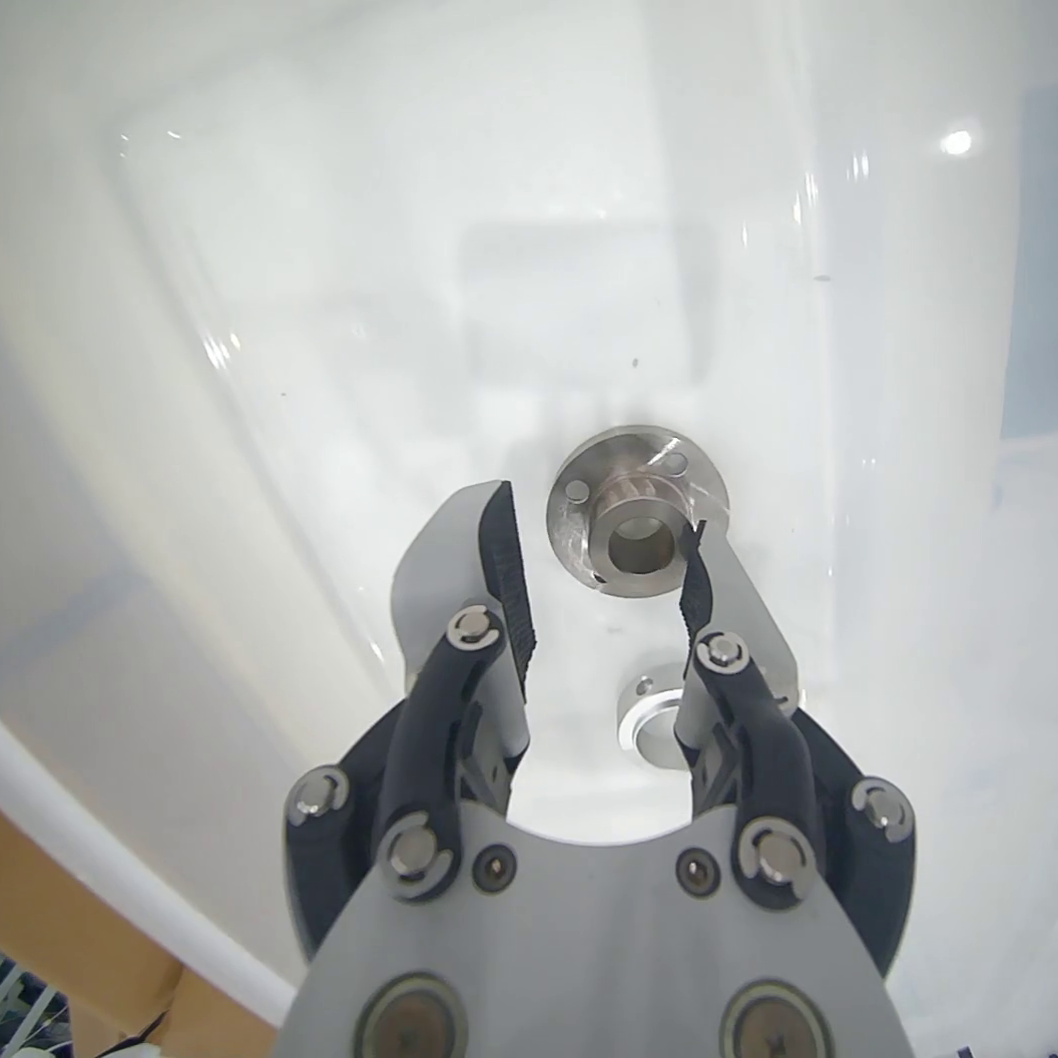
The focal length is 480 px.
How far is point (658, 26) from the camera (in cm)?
10.2
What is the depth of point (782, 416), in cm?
14.1
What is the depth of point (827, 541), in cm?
15.8
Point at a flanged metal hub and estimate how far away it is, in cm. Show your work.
Position in the image: (627, 494)
Edge pixels: (577, 578), (689, 440)
Size in the image = √((689 − 577)² + (578 − 440)²) = 178 px
Actual size ≈ 5.3 cm
Distance = focal length × actual size ÷ size in the image = 480 × 5.3 ÷ 178 = 14.3 cm
